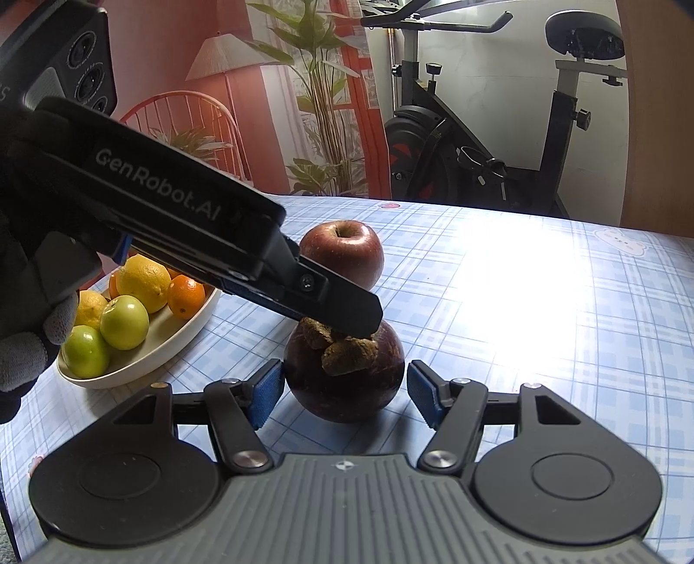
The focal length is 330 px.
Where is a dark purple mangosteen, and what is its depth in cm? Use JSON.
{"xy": [347, 382], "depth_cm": 11.9}
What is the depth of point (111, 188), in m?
0.061
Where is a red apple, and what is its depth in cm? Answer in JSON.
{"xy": [343, 252], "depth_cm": 21.5}
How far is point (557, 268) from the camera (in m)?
0.232
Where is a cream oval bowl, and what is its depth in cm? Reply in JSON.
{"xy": [143, 365], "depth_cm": 19.5}
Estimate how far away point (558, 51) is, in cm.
46.5
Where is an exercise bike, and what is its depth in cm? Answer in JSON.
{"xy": [553, 148], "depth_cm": 65.9}
